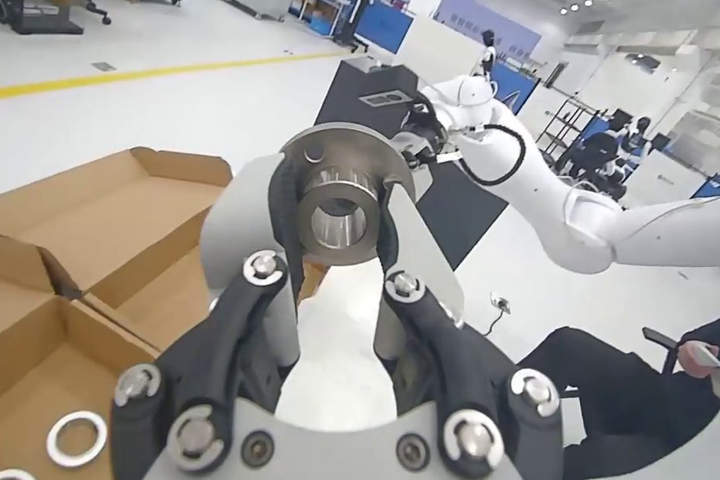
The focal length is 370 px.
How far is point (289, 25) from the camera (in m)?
6.34
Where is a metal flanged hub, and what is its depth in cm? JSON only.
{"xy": [345, 165], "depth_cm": 12.9}
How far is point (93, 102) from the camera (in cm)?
205.4
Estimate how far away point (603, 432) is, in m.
1.04
